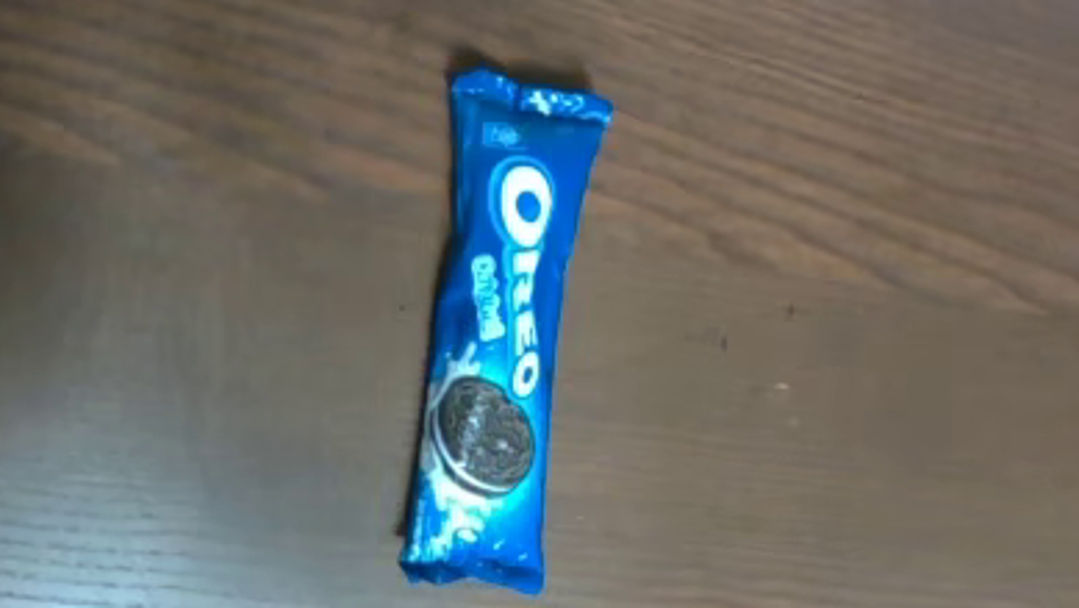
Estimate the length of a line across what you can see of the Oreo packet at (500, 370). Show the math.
Real size ≈ 19.4 cm
Endpoints: (477, 578), (533, 87)
Size in the image = √((533 - 477)² + (578 - 87)²) = 494 px
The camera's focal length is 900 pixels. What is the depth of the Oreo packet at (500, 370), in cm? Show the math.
Distance = focal length × real size / size in the image = 900 × 19.4 / 494 = 35.3 cm
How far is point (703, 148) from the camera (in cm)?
39.5
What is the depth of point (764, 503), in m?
0.423
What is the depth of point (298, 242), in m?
0.344
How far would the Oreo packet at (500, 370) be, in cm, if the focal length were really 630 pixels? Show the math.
Distance = focal length × real size / size in the image = 630 × 19.4 / 494 = 24.7 cm
